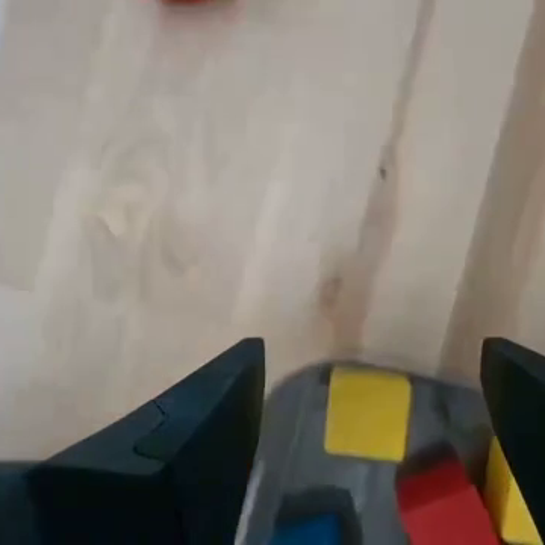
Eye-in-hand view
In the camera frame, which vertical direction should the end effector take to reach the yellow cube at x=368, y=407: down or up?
down

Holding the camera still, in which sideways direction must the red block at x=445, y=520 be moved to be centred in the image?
left

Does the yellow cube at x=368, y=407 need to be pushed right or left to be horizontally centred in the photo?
left

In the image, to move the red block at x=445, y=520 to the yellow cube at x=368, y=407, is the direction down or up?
up

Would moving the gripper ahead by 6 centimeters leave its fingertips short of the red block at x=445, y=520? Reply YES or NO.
NO

